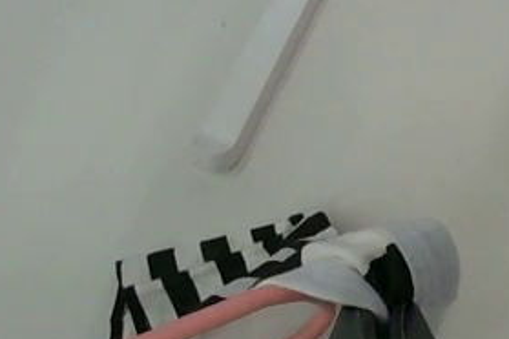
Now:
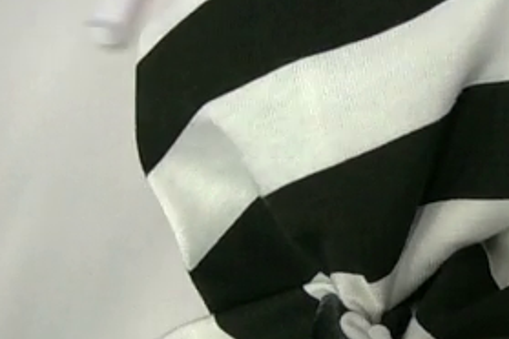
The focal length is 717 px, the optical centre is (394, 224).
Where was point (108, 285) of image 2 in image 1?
out of view
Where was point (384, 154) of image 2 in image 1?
out of view
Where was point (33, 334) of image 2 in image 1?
out of view
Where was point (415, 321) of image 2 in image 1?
moved
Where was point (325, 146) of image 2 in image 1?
out of view
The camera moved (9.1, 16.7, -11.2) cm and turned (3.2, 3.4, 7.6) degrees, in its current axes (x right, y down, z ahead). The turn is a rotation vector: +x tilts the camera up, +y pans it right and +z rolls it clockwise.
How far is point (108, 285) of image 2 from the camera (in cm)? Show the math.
Same point in image 1: out of view, so can't triangulate
Depth ≈ 56.7 cm
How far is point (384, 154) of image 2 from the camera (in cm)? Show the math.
Same point in image 1: out of view, so can't triangulate
Depth ≈ 12.6 cm
